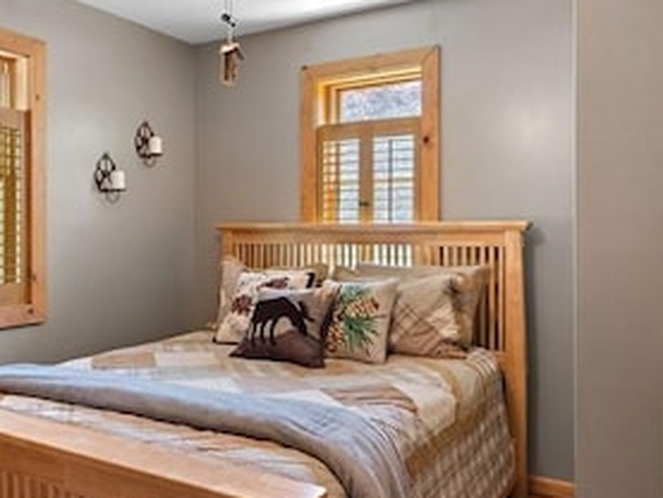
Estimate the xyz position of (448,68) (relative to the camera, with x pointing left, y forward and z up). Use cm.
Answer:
(-59, 356, 96)

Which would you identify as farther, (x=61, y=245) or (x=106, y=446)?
(x=61, y=245)

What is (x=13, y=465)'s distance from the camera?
5.09ft

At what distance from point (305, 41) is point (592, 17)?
2.63 meters

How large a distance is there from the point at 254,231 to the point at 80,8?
1616mm

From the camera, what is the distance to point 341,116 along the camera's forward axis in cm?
394

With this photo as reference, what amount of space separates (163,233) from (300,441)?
268 centimetres

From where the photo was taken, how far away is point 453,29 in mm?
3547

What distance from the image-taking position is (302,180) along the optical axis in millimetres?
3916

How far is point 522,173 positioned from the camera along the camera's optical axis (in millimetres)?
3416

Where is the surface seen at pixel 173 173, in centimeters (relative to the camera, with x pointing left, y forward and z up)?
(106, 418, 50)

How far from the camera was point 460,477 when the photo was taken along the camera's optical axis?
2.43 m

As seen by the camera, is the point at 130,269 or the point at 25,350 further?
the point at 130,269

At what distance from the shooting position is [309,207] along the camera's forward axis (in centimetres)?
389

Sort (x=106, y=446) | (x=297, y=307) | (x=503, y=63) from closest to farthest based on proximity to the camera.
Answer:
(x=106, y=446), (x=297, y=307), (x=503, y=63)

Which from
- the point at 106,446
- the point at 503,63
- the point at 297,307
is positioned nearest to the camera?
the point at 106,446

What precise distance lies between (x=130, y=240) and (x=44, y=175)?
75 cm

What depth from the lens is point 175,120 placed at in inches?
165

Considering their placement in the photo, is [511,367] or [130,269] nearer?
[511,367]

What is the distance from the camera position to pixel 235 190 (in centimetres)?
417

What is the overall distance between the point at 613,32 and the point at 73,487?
5.18 feet

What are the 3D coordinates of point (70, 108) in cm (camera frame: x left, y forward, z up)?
(144, 339, 77)

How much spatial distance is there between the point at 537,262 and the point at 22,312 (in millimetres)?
2589
